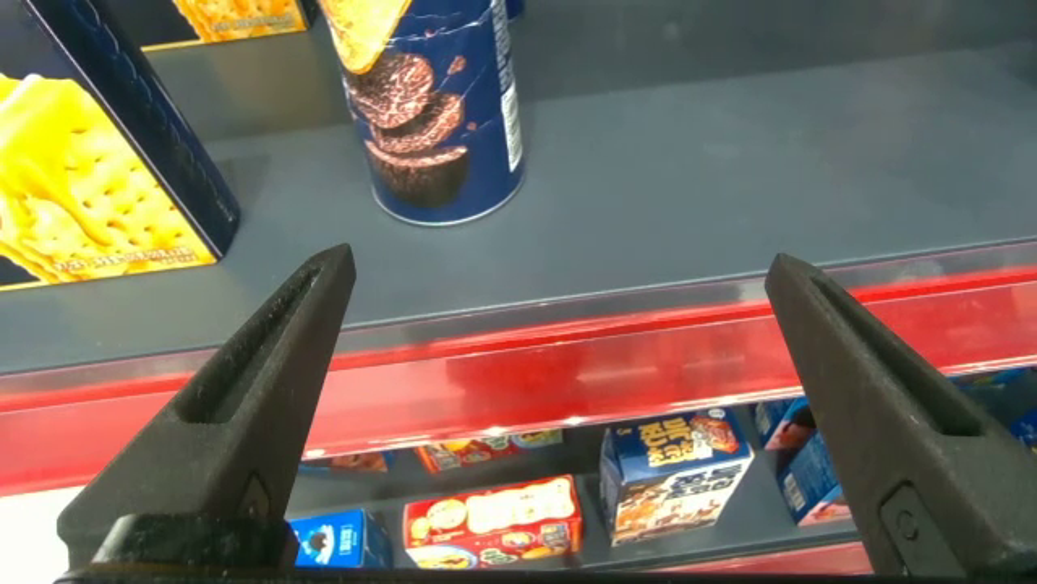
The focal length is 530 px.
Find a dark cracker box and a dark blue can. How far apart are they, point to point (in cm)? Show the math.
Dark cracker box: at (98, 164), depth: about 17.5 cm
Dark blue can: at (435, 114), depth: about 17.9 cm
Gap in the image plane: about 11.3 cm
Depth gap = 17.9 - 17.5 = 0.4 cm
Distance = sqrt(gap in the image plane^2 + depth gap^2) = sqrt(11.3^2 + 0.4^2) = 11.3 cm
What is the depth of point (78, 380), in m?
0.18
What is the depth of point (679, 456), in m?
0.40
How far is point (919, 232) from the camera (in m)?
0.19
